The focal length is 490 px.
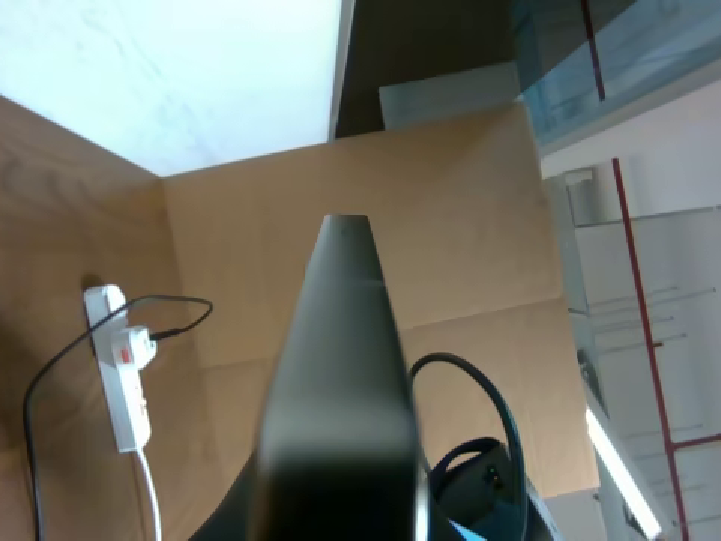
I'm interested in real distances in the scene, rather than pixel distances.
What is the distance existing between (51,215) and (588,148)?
9.659 feet

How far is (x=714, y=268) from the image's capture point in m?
3.148

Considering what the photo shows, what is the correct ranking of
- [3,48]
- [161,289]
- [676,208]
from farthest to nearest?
[676,208]
[161,289]
[3,48]

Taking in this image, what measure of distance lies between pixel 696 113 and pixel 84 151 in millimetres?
2814

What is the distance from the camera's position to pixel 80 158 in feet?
2.065

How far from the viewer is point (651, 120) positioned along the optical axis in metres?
2.531

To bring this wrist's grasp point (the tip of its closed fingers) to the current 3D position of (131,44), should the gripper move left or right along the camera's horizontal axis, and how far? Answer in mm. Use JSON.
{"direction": "left", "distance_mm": 204}

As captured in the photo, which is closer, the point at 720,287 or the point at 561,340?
the point at 561,340

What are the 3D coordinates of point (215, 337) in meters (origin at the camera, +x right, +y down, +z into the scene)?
(-0.309, 0.142, 1.015)

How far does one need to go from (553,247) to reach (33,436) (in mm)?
948

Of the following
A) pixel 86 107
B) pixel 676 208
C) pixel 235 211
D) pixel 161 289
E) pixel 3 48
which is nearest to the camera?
pixel 3 48

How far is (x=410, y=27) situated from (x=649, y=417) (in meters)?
3.203

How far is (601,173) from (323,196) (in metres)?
2.809

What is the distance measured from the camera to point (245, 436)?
1.030 m

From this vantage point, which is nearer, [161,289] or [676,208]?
[161,289]

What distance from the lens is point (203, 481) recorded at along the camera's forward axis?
876mm

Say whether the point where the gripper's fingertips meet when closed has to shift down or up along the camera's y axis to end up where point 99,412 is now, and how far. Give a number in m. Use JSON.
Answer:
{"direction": "down", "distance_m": 0.132}

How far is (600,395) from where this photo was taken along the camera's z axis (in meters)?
3.178

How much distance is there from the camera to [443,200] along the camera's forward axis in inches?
40.16

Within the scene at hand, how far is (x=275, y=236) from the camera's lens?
101.1 cm

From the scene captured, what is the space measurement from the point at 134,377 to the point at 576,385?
2.846 feet

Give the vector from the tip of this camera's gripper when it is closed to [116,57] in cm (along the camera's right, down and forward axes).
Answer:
(-22.8, -24.0, 35.8)

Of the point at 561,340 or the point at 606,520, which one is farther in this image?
the point at 606,520

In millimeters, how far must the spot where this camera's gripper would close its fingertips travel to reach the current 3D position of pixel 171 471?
754

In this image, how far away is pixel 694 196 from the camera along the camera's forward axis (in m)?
3.028

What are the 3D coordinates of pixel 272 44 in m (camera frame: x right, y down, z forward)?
(-0.093, -0.238, 0.507)

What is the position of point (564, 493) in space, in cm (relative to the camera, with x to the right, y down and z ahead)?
(42.2, 46.6, 105.0)
